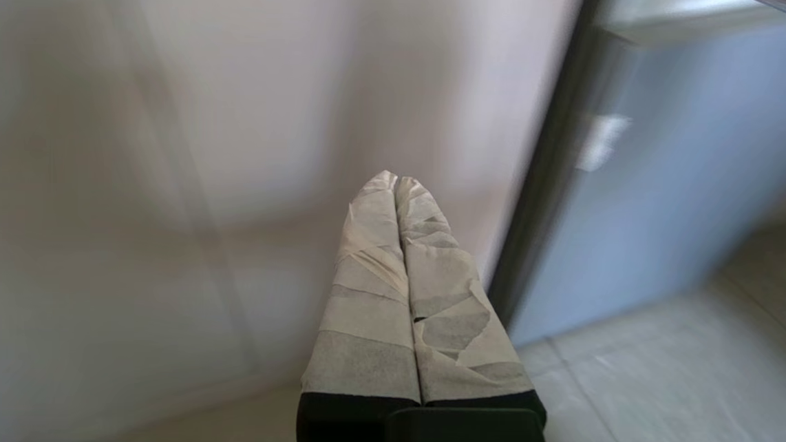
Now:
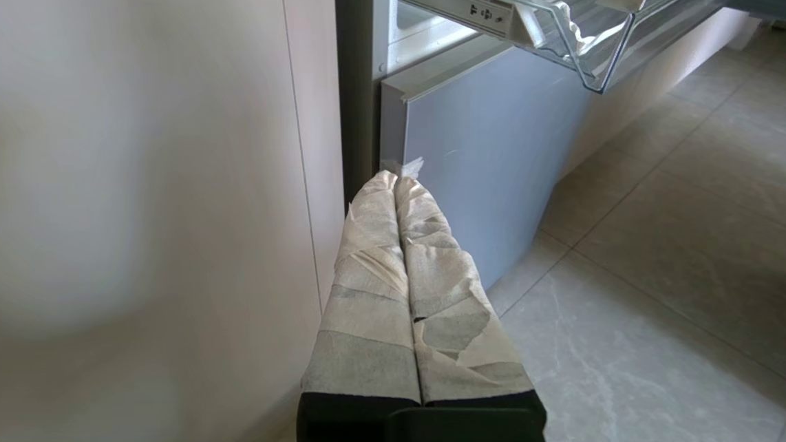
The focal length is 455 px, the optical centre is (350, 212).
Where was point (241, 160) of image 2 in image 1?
[464, 72]
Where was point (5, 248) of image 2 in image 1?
[286, 82]
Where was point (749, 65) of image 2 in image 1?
out of view
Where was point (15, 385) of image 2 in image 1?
[248, 199]
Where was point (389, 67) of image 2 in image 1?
[625, 21]
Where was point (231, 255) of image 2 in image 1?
[423, 159]
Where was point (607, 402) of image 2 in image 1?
out of view
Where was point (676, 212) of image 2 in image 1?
out of view
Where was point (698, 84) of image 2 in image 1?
out of view
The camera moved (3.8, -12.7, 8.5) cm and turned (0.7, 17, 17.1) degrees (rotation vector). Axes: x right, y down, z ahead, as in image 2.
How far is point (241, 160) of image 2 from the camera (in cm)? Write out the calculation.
In image 1: (464, 72)
Lens distortion: small
With the camera's turn undone = (464, 72) rotated by (-0.7, -17, -17.1) degrees = (284, 73)
Disparity in y = 73 - 160 = -87 px
Pixels from centre = 73 - 212 = -139 px
Depth = (focal length × move down - pixels from centre × move ahead) / disparity = (455 × (-12.7) - (-139) × 8.5) / (-87) = (-5778.5 - (-1181.5)) / (-87) = -4597 / (-87) = 52.8 cm
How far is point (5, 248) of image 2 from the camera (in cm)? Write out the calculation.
In image 1: (286, 82)
Lens distortion: small
With the camera's turn undone = (286, 82) rotated by (-0.7, -17, -17.1) degrees = (100, 123)
Disparity in y = 123 - 248 = -125 px
Pixels from centre = 123 - 212 = -89 px
Depth = (focal length × move down - pixels from centre × move ahead) / disparity = (455 × (-12.7) - (-89) × 8.5) / (-125) = (-5778.5 - (-756.5)) / (-125) = -5022 / (-125) = 40.2 cm
